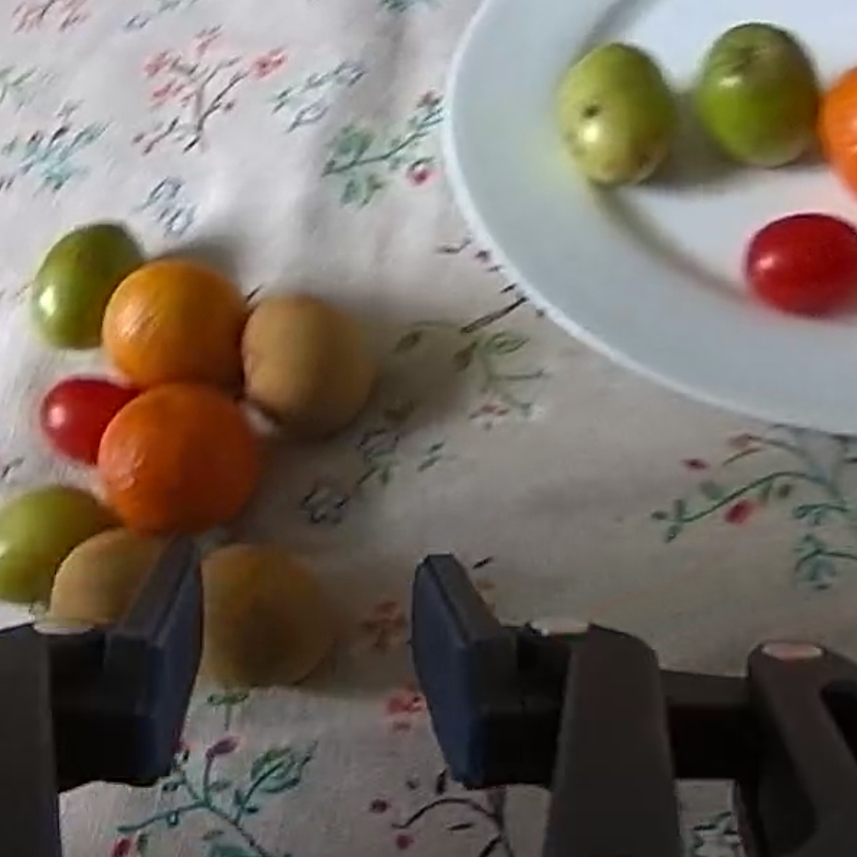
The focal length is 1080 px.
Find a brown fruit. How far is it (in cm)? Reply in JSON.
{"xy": [307, 356], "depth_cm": 21.8}
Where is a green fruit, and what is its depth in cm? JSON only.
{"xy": [611, 102], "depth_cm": 22.5}
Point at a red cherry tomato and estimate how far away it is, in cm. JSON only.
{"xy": [802, 265], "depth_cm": 19.5}
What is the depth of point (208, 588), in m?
0.190
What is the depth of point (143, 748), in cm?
9.6
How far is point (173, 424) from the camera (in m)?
0.210
